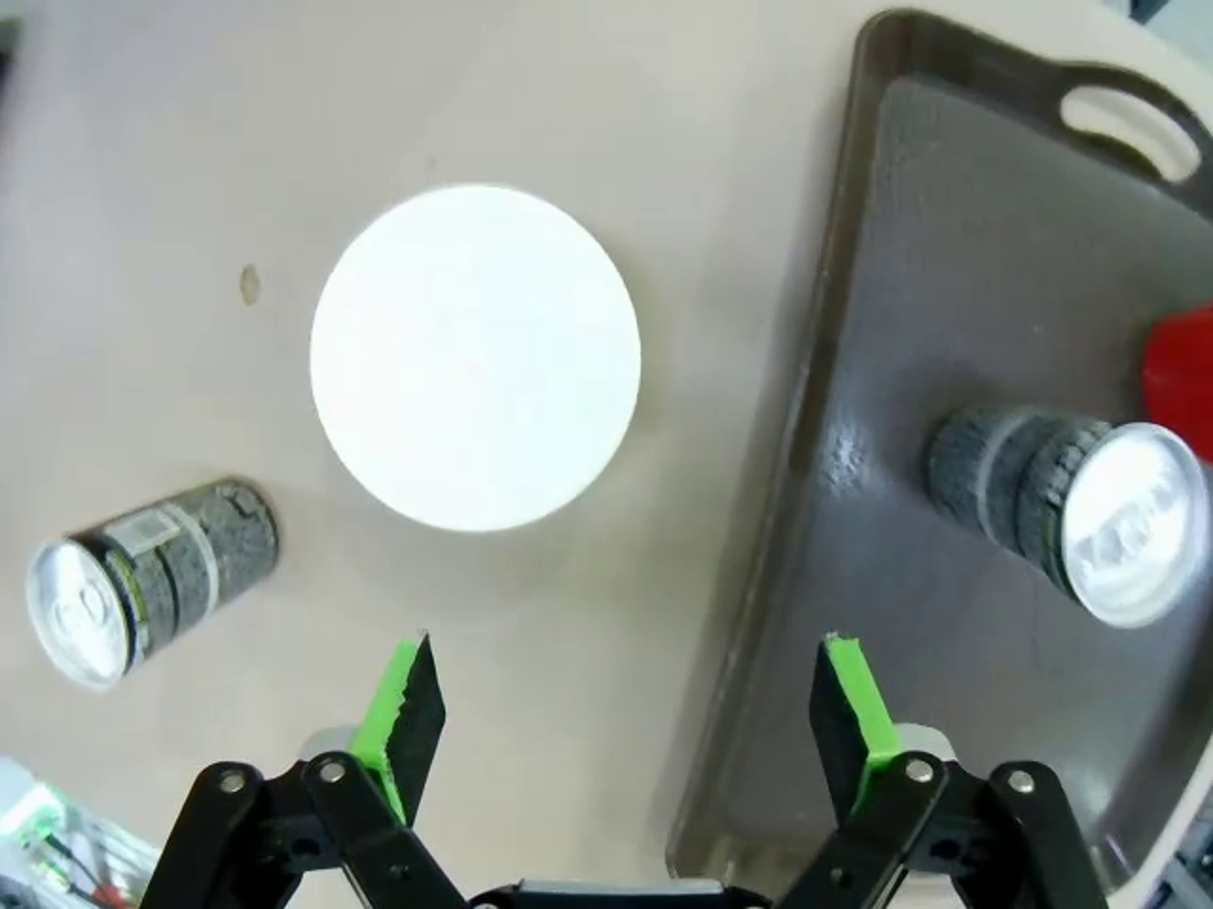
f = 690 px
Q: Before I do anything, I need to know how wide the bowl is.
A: approximately 114 mm
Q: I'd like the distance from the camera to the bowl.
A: approximately 217 mm
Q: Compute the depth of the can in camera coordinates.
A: approximately 190 mm
